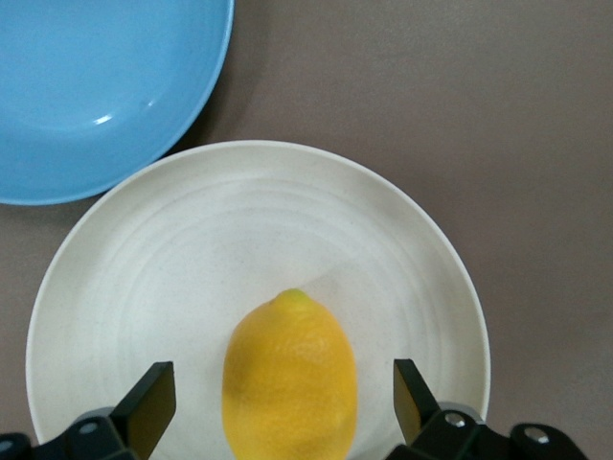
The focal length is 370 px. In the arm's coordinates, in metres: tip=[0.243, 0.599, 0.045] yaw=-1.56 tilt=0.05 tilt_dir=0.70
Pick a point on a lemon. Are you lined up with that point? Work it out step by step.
Lemon: pixel (288, 375)
Spot straight below the gripper: (284, 366)
Offset right in the image: about 0.002 m
Offset up in the image: about -0.003 m
Image right, in the arm's axes = (cos(yaw), sin(yaw)) = (cos(-1.56), sin(-1.56)) = (0.011, -1.000)
Image up, in the arm's axes = (-sin(yaw), cos(yaw)) = (1.000, 0.011)
Move = offset right * image right + offset up * image up = 0.002 * (0.011, -1.000) + (-0.003) * (1.000, 0.011) = (-0.003, -0.002) m
New position = tip + move = (0.243, 0.599) + (-0.003, -0.002) = (0.240, 0.597) m
Length of the move = sqrt((-0.003)^2 + (-0.002)^2) = 0.004 m
Lined up (within 0.02 m)? 0.004 < 0.02, so yes
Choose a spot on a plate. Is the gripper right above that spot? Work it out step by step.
Plate: pixel (239, 230)
Spot straight below the gripper: (284, 366)
Offset right in the image: about -0.025 m
Offset up in the image: about 0.057 m
Image right, in the arm's axes = (cos(yaw), sin(yaw)) = (cos(-1.56), sin(-1.56)) = (0.011, -1.000)
Image up, in the arm's axes = (-sin(yaw), cos(yaw)) = (1.000, 0.011)
Move = offset right * image right + offset up * image up = -0.025 * (0.011, -1.000) + 0.057 * (1.000, 0.011) = (0.057, 0.026) m
New position = tip + move = (0.243, 0.599) + (0.057, 0.026) = (0.300, 0.625) m
Length of the move = sqrt(0.057^2 + 0.026^2) = 0.063 m
Lined up (within 0.02 m)? 0.063 >= 0.02, so no
